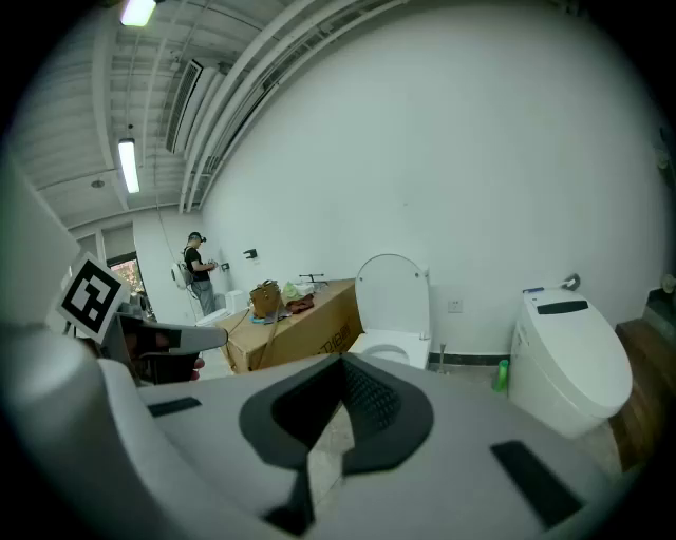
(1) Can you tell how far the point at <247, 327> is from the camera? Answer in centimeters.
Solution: 68.3cm
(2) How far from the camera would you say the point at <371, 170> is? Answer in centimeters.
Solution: 83.5cm
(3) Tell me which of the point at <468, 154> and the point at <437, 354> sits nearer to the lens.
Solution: the point at <468, 154>
